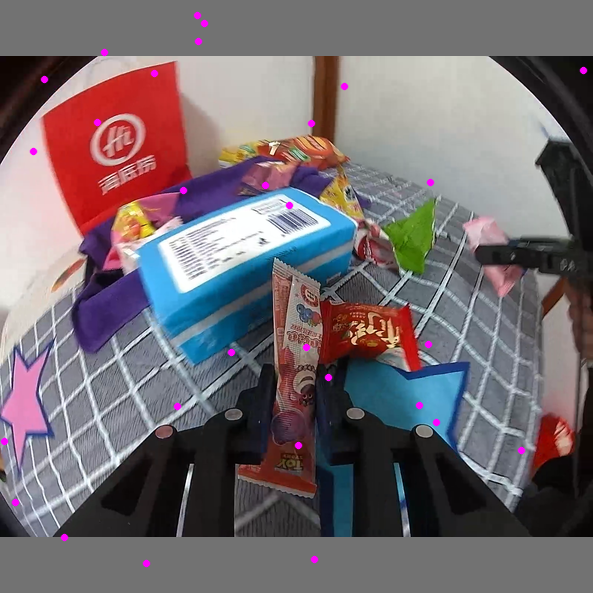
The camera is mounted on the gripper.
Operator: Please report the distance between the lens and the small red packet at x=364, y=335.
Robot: about 14.2 cm
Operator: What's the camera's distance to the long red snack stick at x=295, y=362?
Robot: about 10.7 cm
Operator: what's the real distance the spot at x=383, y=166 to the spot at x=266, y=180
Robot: about 47.4 cm
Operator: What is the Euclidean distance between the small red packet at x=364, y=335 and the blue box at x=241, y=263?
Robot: about 8.9 cm
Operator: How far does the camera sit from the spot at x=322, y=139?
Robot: about 40.4 cm
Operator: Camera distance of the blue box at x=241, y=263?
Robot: about 13.1 cm
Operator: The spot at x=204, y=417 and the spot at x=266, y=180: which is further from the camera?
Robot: the spot at x=266, y=180
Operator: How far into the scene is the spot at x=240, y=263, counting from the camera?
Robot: about 13.1 cm
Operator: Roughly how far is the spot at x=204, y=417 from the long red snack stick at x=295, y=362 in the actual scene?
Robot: about 7.4 cm
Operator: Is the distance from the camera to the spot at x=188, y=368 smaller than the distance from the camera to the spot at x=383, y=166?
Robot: yes
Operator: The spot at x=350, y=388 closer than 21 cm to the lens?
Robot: yes
